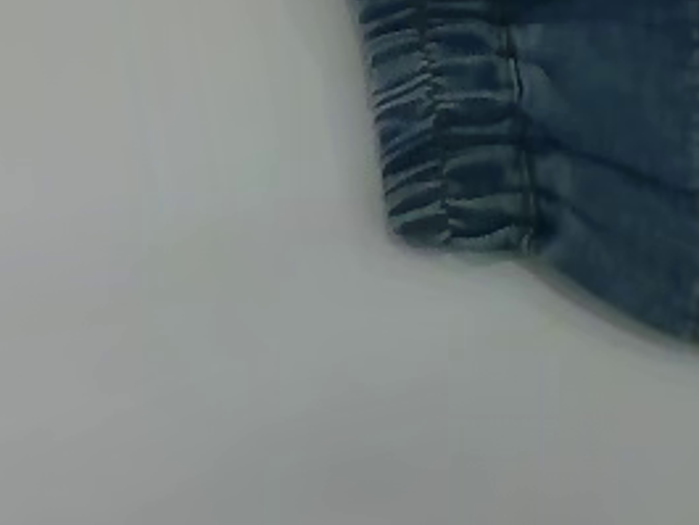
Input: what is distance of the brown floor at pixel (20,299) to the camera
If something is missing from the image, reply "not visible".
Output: not visible
Input: Where in the image do you see the waistband, and how far from the camera (in centimeters)? If something is missing from the image, reply "not visible".
Output: (444,85), 46.6 cm
